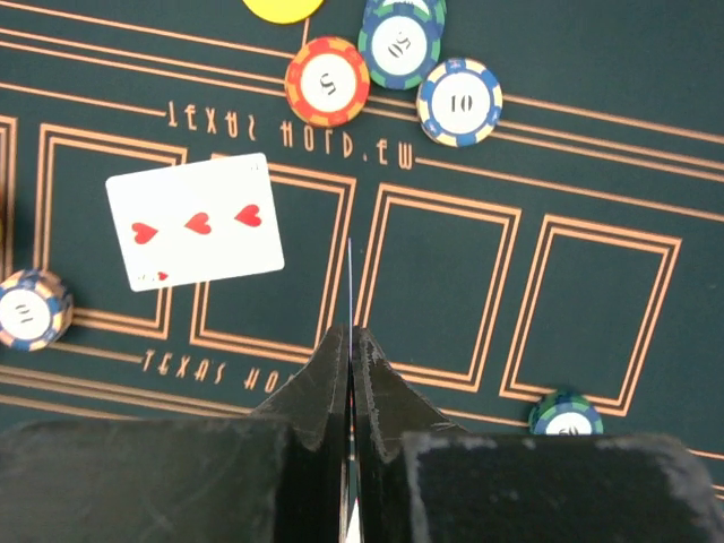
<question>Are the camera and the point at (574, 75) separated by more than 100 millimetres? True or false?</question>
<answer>True</answer>
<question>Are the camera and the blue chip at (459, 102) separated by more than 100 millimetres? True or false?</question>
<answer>True</answer>
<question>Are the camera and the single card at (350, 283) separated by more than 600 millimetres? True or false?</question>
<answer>False</answer>
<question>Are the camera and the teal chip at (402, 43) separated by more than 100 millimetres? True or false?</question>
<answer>True</answer>
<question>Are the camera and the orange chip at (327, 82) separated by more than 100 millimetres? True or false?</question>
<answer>True</answer>
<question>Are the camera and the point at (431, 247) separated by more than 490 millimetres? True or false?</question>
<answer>False</answer>
